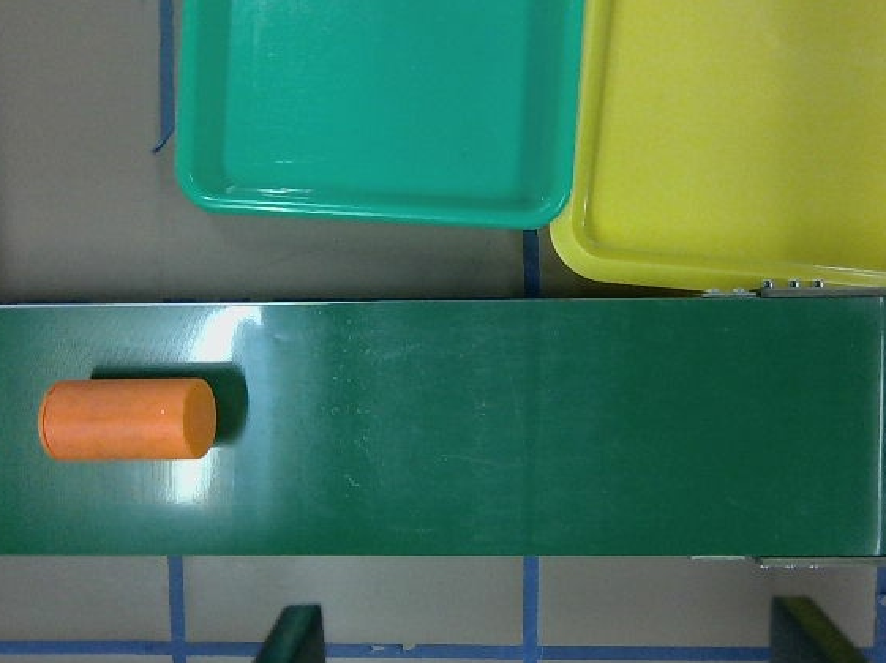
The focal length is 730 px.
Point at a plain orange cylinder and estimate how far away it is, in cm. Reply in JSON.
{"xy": [103, 419], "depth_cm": 40.1}
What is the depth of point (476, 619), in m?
0.502
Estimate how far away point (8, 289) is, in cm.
49.8
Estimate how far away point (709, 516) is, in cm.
42.0
